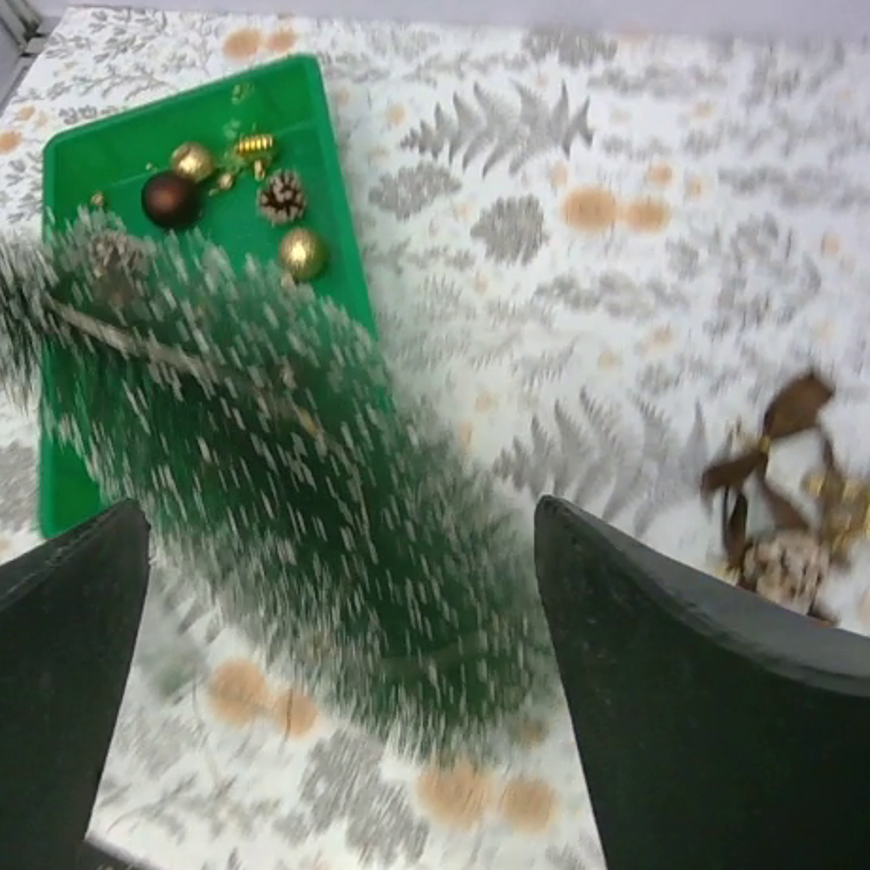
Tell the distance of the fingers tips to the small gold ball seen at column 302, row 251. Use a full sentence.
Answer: The gap between the jaw tips and the small gold ball seen at column 302, row 251 is about 44 cm.
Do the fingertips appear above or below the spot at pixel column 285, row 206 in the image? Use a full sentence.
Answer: The fingertips appear below the spot at pixel column 285, row 206 in the image.
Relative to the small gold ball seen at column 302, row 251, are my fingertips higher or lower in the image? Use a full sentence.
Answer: The fingertips are lower in the image.
